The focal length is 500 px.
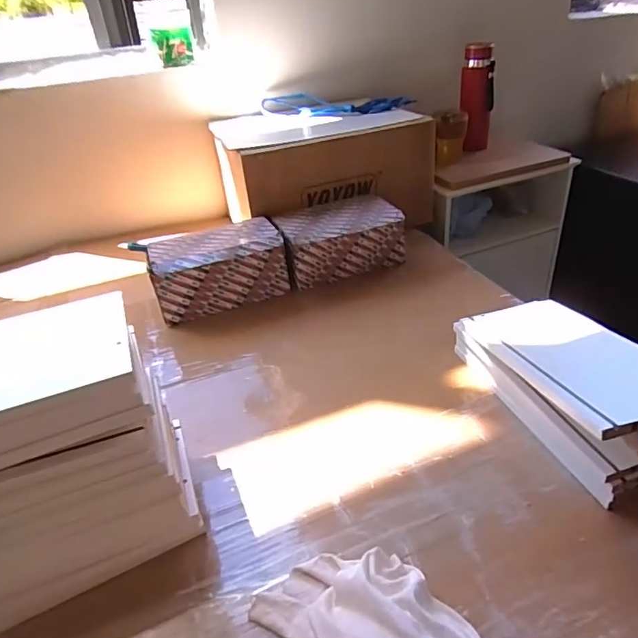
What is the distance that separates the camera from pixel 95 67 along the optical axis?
110.9 centimetres

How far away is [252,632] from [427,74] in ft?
5.666

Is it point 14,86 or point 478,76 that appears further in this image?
point 478,76

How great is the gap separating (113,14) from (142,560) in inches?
54.76

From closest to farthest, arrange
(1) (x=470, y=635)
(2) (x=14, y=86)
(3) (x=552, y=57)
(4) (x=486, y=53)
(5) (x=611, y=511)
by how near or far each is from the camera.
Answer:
1. (1) (x=470, y=635)
2. (5) (x=611, y=511)
3. (2) (x=14, y=86)
4. (4) (x=486, y=53)
5. (3) (x=552, y=57)

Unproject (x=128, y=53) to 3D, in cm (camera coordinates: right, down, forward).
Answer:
(-44.5, -62.0, 115.6)

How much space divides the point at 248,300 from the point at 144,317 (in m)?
0.193

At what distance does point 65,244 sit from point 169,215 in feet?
0.844

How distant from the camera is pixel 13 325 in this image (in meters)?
0.474

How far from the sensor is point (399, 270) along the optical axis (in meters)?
1.012

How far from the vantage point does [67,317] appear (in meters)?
0.469

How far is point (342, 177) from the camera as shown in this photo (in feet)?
3.416

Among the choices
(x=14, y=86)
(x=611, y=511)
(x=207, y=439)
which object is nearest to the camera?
(x=611, y=511)

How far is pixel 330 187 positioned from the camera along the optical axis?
1.048m

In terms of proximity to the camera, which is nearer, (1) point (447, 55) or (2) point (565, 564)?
(2) point (565, 564)

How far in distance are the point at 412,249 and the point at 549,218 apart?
577 millimetres

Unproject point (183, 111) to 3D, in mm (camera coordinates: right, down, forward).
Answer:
(-319, -490, 1165)

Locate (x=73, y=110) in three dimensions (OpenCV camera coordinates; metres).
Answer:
(-0.565, -0.481, 1.145)

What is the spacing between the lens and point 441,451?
0.608 meters

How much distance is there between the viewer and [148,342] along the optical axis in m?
0.863

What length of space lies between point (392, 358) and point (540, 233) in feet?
2.664

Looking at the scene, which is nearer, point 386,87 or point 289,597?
point 289,597

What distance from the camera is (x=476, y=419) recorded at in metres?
0.647
